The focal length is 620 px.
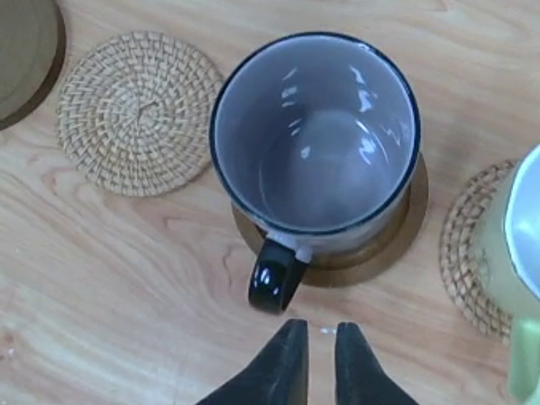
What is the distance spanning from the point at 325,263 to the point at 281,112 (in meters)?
0.083

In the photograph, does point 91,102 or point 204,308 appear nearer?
point 204,308

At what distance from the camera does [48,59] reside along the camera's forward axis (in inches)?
15.06

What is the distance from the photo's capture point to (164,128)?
369 mm

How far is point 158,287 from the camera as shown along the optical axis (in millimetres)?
356

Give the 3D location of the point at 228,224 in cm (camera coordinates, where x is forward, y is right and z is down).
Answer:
(35.9, -2.3, 1.3)

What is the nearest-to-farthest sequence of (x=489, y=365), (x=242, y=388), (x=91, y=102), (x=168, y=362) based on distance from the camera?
(x=242, y=388), (x=489, y=365), (x=168, y=362), (x=91, y=102)

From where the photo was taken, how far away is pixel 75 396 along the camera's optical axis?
1.147 ft

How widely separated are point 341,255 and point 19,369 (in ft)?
0.625

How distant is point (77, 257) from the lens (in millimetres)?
366

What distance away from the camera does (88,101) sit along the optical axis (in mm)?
380

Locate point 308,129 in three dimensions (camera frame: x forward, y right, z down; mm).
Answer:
(346, 22, -39)

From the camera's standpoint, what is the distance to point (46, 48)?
384 mm

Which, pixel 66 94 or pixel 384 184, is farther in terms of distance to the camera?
pixel 66 94

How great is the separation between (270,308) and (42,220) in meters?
0.168

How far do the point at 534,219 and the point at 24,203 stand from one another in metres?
0.287

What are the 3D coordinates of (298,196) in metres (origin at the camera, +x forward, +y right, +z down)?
(0.346, 0.017, -0.003)

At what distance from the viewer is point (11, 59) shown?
38.6cm

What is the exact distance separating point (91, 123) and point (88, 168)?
27 mm

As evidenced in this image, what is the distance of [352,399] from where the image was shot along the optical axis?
0.300 feet

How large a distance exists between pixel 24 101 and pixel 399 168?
22.5 cm

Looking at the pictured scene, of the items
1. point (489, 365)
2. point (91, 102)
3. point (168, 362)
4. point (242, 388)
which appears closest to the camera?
point (242, 388)

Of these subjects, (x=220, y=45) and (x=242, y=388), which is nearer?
(x=242, y=388)
